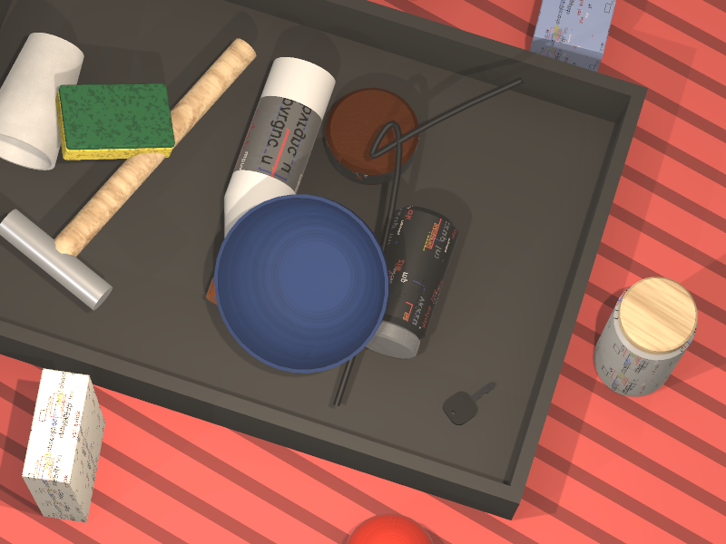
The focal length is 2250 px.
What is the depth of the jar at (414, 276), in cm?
199.7
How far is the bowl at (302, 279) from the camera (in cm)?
193.4
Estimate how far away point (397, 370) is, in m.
2.014
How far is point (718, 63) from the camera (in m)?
2.115
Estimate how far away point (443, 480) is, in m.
1.919
